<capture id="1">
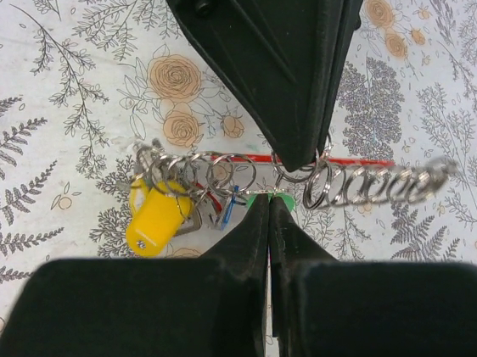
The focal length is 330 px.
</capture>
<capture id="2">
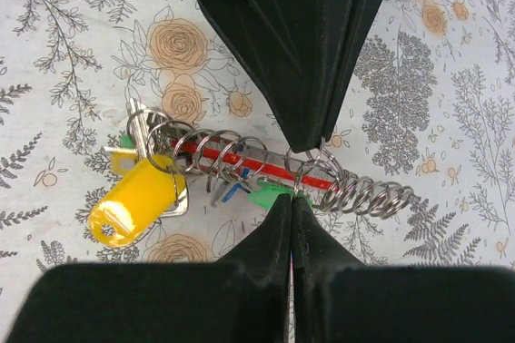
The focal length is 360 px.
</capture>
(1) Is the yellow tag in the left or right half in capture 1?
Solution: left
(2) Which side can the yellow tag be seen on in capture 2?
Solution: left
